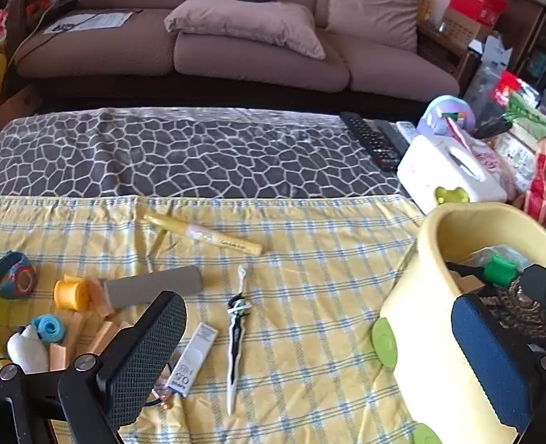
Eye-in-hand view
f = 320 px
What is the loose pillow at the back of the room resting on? The brownish sofa
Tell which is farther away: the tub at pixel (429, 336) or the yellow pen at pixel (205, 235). yellow pen
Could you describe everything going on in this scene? A low surface in front of a brownish sofa is covered with a yellow plaid cloth and a dark cloth with a pale cobblestone-like pattern. On the plaid cloth are a yellow stick-like item, a grey bar, a sword-shaped object, a small white box, wooden blocks and other small items, with a cream bin of odds and ends to the right. Two dark gripper fingers reach in from the bottom left and right edges.
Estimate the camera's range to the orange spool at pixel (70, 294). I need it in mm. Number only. 258
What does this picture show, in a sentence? It shows a gripper's view of small objects scattered on a yellow plaid cloth, with a cream bin at the right and a cushioned sofa behind.
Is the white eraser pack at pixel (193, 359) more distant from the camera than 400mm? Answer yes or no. no
